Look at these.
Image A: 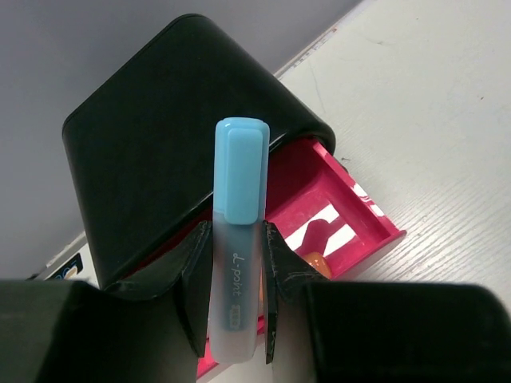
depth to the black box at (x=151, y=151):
22.9 centimeters
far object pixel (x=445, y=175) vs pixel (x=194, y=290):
pixel (x=445, y=175)
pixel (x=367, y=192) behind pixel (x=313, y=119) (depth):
14.3 centimeters
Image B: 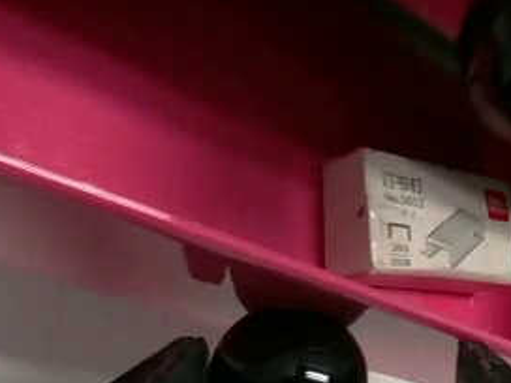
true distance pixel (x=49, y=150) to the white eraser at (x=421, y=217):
8.5 centimeters
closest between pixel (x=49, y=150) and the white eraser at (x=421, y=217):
pixel (x=49, y=150)
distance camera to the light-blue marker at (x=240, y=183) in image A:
12.7 centimeters
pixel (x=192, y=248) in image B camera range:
12.2 centimeters
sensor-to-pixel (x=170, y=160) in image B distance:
16.5 centimeters
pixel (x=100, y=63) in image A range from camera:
36.2 centimeters
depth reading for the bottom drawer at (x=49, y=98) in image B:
15.3 centimeters
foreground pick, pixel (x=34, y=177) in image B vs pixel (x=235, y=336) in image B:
pixel (x=34, y=177) in image B
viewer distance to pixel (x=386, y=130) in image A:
35.6 centimeters
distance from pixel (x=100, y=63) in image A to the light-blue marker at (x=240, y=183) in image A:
32.5 centimeters
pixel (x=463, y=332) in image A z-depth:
3.0 centimeters
